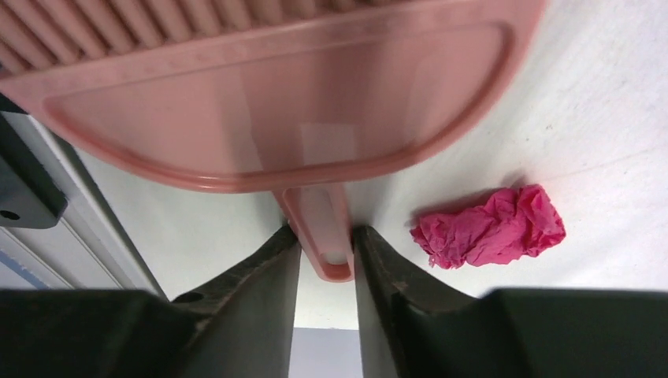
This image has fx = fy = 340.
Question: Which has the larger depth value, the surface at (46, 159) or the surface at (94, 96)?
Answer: The surface at (46, 159)

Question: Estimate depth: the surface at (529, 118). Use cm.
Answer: About 9.4 cm

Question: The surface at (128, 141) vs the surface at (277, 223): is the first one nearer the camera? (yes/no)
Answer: Yes

